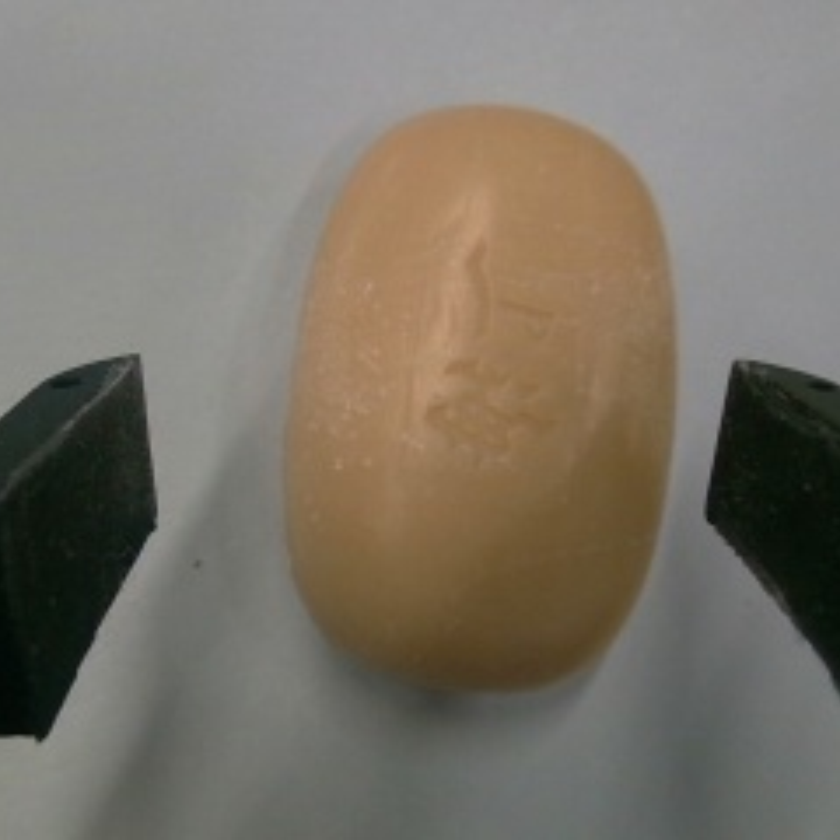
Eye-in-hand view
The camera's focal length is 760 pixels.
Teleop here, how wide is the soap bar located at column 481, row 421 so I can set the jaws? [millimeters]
53 millimeters
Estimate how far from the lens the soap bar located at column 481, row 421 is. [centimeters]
10.2 centimeters
